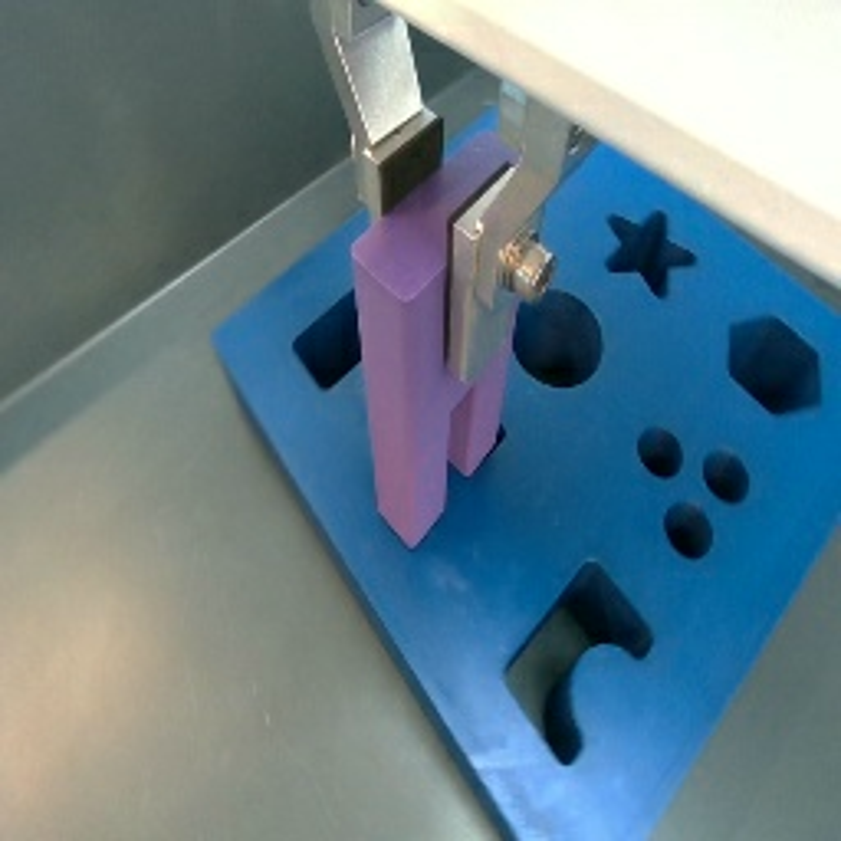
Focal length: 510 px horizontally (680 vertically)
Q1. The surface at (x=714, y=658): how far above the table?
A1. 5 cm

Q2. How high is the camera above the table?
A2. 24 cm

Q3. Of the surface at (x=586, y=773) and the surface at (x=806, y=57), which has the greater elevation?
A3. The surface at (x=806, y=57)

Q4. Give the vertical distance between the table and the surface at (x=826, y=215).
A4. 20 cm

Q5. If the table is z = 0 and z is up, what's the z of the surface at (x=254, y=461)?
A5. 0 cm

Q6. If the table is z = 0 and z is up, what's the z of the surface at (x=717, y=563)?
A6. 5 cm

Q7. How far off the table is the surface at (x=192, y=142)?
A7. 5 cm

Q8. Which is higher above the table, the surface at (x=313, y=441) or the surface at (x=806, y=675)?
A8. The surface at (x=313, y=441)

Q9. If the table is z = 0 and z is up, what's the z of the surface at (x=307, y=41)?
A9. 6 cm

